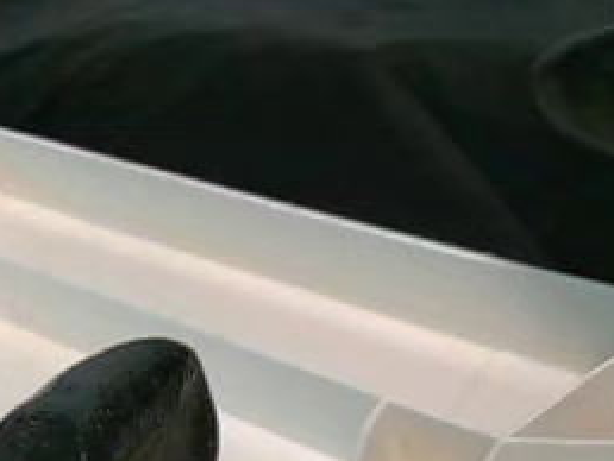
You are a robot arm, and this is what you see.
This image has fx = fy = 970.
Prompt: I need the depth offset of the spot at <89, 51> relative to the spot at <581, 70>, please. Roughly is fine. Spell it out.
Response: Two hundred fifty-four millimetres

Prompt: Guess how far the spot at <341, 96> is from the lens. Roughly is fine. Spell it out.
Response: Three hundred seventy-six millimetres

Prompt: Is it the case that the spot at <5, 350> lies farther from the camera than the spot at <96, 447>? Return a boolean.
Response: True

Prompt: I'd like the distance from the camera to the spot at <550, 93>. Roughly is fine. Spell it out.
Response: One hundred eighty-seven millimetres

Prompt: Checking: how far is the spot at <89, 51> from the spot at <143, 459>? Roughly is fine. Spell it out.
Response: Three hundred seventy-four millimetres

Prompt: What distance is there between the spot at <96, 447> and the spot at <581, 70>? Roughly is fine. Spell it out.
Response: One hundred thirty-one millimetres

